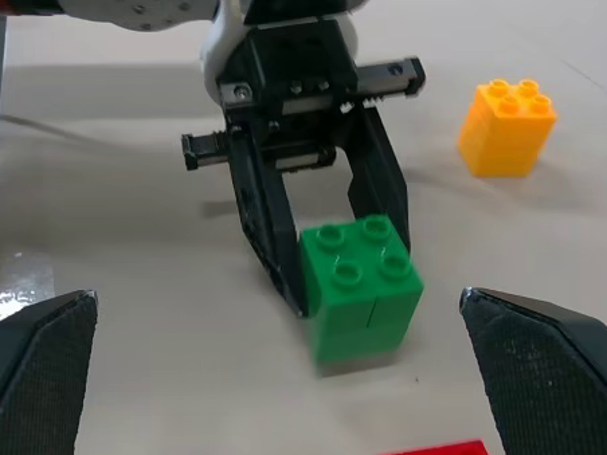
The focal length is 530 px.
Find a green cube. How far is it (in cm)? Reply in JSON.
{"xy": [363, 282], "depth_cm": 16.2}
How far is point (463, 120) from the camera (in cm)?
31.0
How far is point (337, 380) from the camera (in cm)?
18.7
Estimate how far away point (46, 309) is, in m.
0.082
